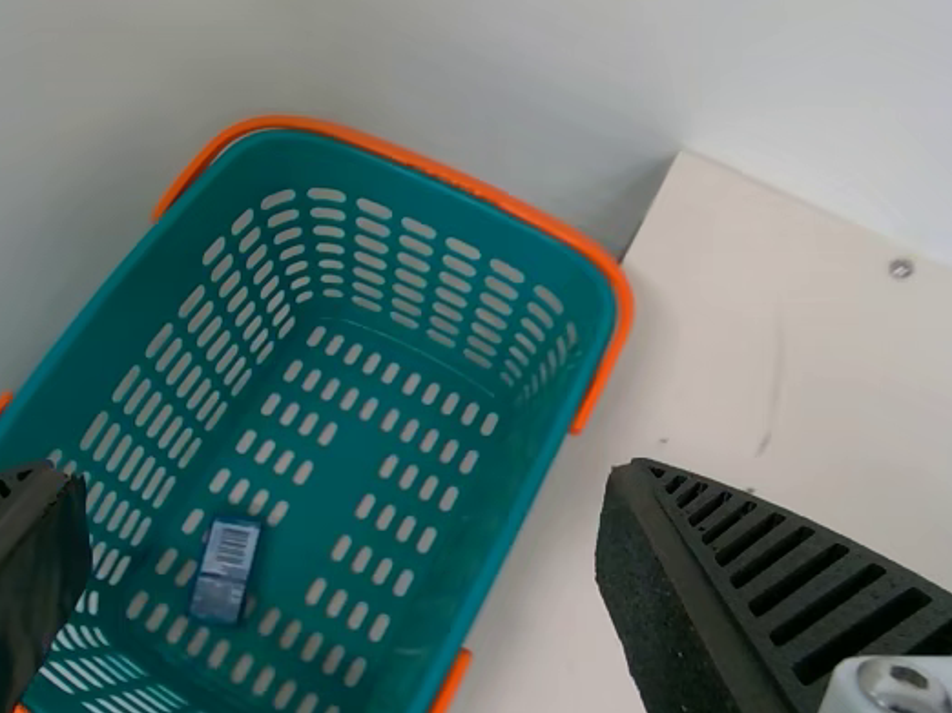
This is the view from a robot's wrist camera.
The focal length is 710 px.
### Would you say the blue box at column 225, row 568 is narrower than 3 inches? True or false?
True.

### To get the teal basket at column 493, row 540 over to the blue box at column 225, row 568, would it have to go right or left in the image?
left

### To get the blue box at column 225, row 568 over to the teal basket at column 493, row 540, would it have to move closer to the camera or farther from the camera?
closer

